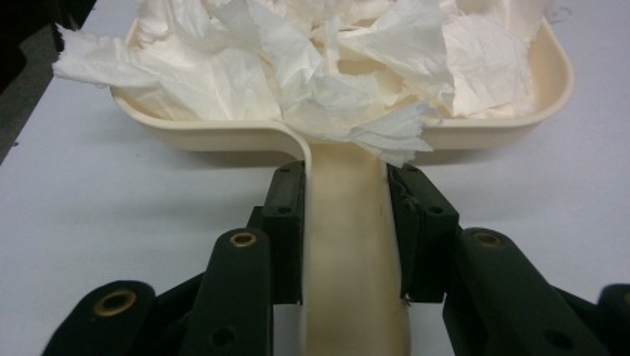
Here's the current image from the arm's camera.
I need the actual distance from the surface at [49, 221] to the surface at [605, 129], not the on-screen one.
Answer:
I'd say 258 millimeters.
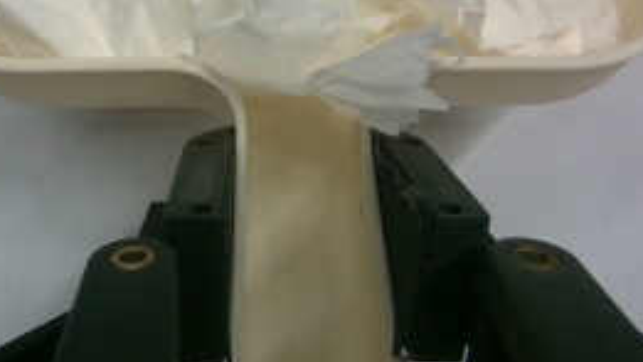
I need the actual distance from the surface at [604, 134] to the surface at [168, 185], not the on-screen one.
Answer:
I'd say 139 millimeters.
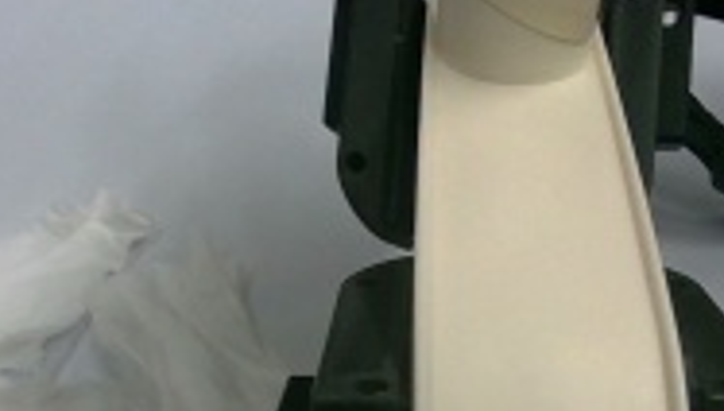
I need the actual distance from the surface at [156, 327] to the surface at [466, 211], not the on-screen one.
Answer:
I'd say 207 millimeters.
